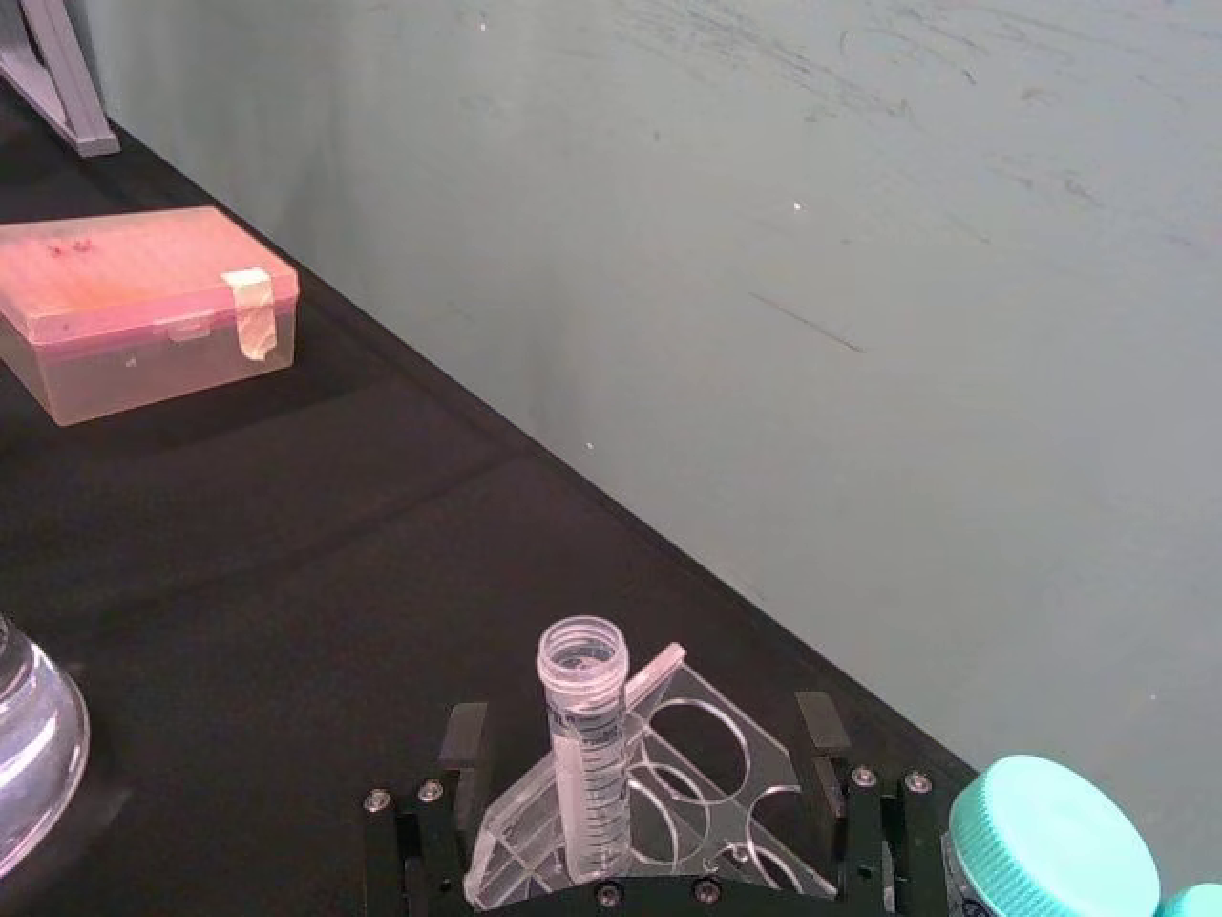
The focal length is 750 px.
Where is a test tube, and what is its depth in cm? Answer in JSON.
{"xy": [583, 650], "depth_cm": 15.7}
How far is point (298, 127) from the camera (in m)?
1.003
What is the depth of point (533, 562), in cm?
33.9
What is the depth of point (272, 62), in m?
0.987
